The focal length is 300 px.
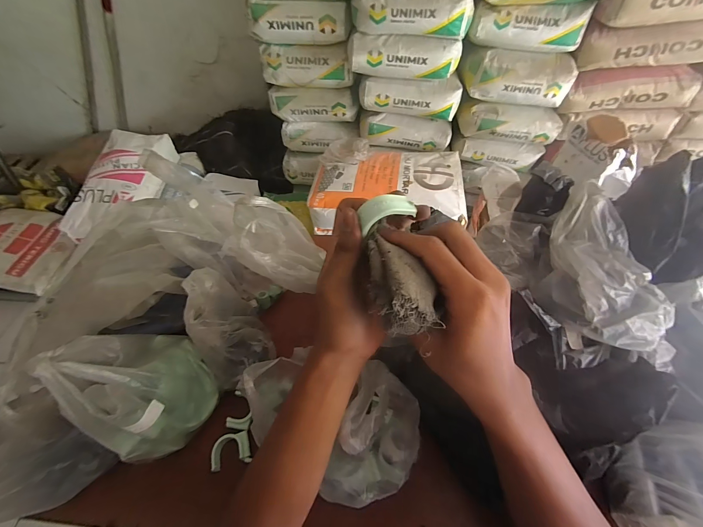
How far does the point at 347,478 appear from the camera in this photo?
1.121ft

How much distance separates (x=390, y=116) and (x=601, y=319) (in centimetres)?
103.6

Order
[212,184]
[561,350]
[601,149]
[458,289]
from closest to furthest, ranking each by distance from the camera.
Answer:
[458,289] → [561,350] → [601,149] → [212,184]

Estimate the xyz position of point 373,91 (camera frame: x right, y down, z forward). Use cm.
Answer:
(7.9, -60.1, 104.4)

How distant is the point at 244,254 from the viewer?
36.8cm

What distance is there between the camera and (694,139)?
3.698ft

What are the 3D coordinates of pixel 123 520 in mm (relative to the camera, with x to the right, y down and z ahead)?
(-278, 314, 364)

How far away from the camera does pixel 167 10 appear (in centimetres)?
152.2

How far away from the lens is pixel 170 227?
416 millimetres

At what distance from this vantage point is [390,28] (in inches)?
35.38

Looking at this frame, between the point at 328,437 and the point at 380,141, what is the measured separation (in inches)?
44.35

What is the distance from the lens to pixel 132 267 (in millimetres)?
424

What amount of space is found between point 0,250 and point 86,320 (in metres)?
1.576

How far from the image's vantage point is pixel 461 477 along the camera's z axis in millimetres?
373

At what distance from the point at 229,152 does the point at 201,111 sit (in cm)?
53.9

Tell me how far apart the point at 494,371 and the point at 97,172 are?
4.746ft

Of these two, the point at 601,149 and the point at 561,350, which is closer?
the point at 561,350

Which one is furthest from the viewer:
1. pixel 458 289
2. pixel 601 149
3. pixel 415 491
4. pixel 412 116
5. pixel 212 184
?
pixel 212 184

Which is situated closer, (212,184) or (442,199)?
(442,199)

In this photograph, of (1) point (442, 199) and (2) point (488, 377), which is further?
(1) point (442, 199)

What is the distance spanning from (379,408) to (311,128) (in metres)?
1.202

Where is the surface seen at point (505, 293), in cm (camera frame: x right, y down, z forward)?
(10.3, 2.0, 19.8)

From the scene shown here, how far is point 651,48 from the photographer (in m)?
0.910
